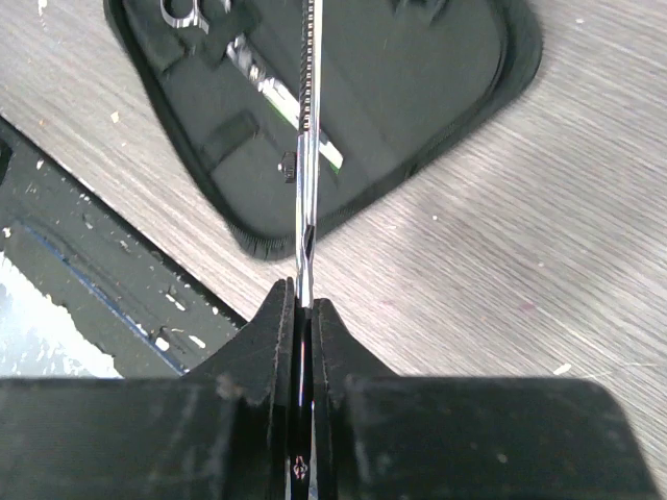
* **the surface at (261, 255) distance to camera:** 28.2 cm
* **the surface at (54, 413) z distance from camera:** 3.2 cm
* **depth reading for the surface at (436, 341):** 25.1 cm
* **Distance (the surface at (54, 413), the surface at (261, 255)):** 25.2 cm
